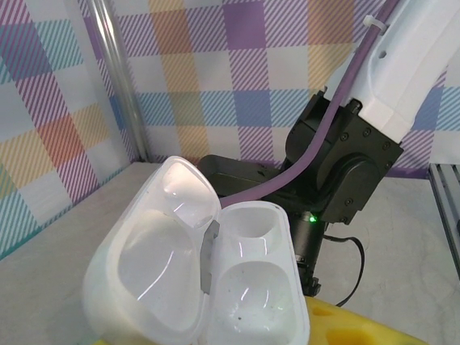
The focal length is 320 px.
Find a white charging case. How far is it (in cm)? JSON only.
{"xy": [167, 287], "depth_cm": 5.8}
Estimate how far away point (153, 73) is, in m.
0.781
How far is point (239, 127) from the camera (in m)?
0.788
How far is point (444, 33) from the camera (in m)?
0.209
